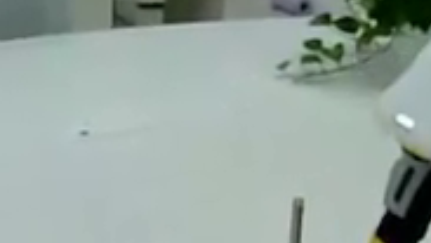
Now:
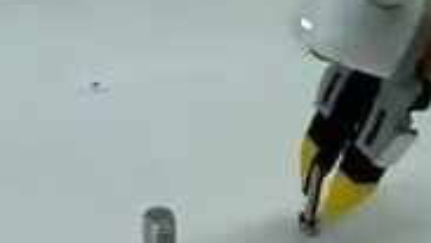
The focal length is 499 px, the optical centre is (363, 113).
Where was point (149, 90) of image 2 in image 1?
[136, 135]
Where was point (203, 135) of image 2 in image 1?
[189, 176]
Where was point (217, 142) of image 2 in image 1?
[203, 182]
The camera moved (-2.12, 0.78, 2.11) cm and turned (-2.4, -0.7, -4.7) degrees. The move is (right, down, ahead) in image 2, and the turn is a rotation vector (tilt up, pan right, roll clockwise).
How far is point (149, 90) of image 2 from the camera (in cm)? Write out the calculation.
Match in image 1: (136, 135)
Lens distortion: too large to triangulate
Depth by eye ≈ 56.4 cm
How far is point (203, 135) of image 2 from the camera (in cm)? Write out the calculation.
Match in image 1: (189, 176)
Lens distortion: too large to triangulate
Depth by eye ≈ 49.4 cm
